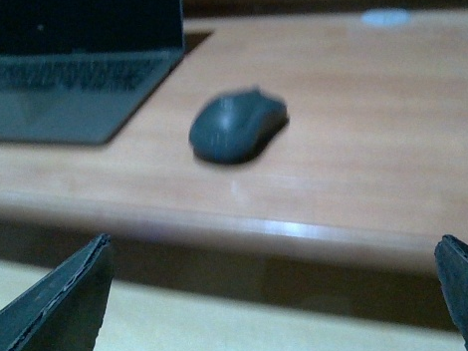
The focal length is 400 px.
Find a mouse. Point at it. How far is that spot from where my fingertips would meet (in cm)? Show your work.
Where the fingertips would meet: pixel (270, 250), depth ≈ 10.0 cm
Mouse: pixel (236, 126), depth ≈ 29.3 cm
Forward = object depth - fingertip depth = 29.3 - 10.0 = 19.3 cm
Right of the fingertips ≈ -1.0 cm
Down from the fingertips ≈ -4.8 cm
Straight-line distance = √(forward² + right² + down²) = √(19.3² + (-1.0)² + (-4.8)²) = 19.9 cm
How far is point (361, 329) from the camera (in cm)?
26.2
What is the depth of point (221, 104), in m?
0.303
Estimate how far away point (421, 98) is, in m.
0.369
